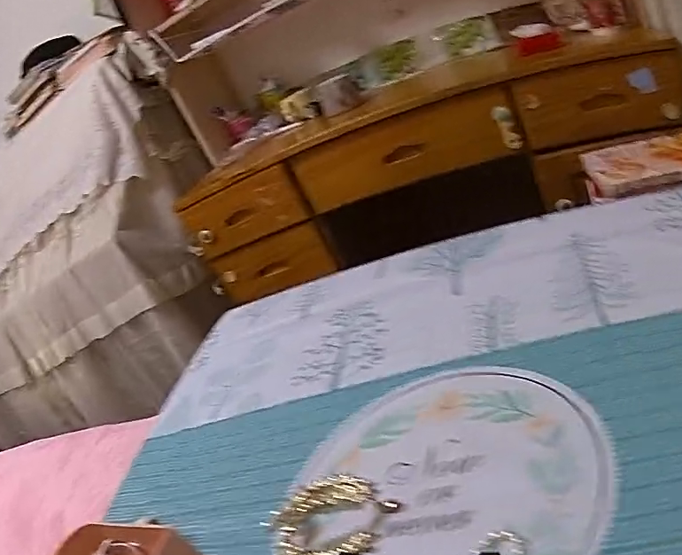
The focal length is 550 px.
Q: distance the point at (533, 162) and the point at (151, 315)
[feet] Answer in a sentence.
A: The point at (151, 315) lies at a distance from the point at (533, 162) of about 3.3 ft.
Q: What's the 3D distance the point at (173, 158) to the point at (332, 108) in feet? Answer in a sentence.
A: The point at (173, 158) and the point at (332, 108) are 1.6 ft apart.
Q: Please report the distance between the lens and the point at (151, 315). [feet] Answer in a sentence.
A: The point at (151, 315) appears at a camera distance of 4.6 ft.
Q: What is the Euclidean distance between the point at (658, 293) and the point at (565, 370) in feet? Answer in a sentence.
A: The real-world distance between the point at (658, 293) and the point at (565, 370) is approximately 0.3 ft.
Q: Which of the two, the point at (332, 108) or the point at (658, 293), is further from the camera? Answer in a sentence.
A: Out of the point at (332, 108) and the point at (658, 293), the one further from the camera is the point at (332, 108).
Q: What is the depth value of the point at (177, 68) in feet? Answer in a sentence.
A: Along the camera's viewing axis, the point at (177, 68) is 4.7 ft out.
